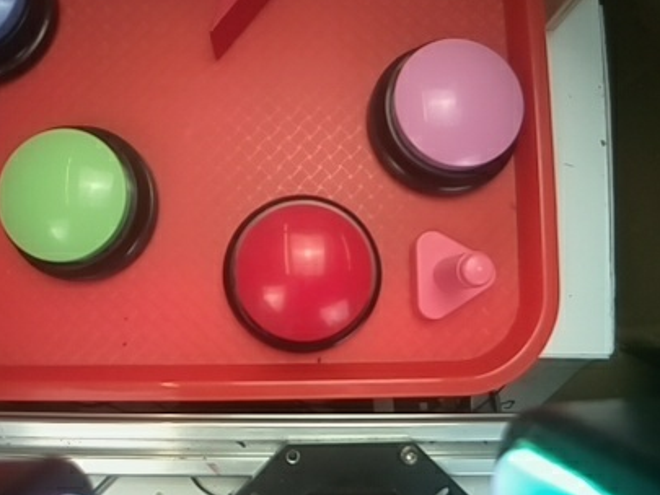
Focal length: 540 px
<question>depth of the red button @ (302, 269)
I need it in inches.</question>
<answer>The estimated depth of the red button @ (302, 269) from the camera is 10.7 in.</answer>
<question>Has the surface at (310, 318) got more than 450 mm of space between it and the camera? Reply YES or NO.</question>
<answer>NO</answer>
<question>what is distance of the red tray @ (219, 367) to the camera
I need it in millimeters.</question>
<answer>In camera coordinates, the red tray @ (219, 367) has a depth of 290 mm.</answer>
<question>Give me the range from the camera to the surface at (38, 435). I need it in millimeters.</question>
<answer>The depth of the surface at (38, 435) is 277 mm.</answer>
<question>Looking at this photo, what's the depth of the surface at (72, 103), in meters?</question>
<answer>The range from the camera to the surface at (72, 103) is 0.310 m.</answer>
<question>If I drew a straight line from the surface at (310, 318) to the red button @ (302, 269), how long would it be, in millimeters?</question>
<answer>The Euclidean distance from the surface at (310, 318) to the red button @ (302, 269) measures 25 mm.</answer>
